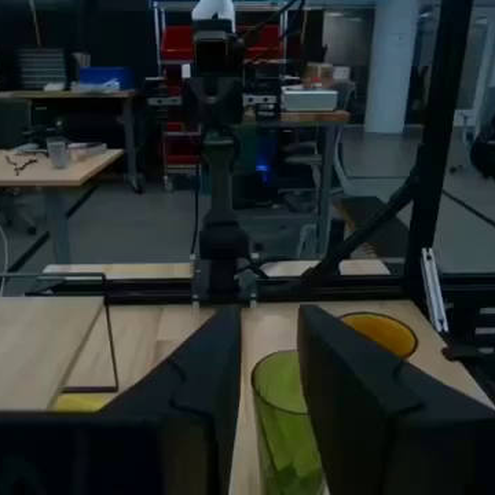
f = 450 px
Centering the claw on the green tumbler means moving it 3 centimeters to the right and 24 centimeters down.
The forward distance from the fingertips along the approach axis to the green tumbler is 22 centimeters.
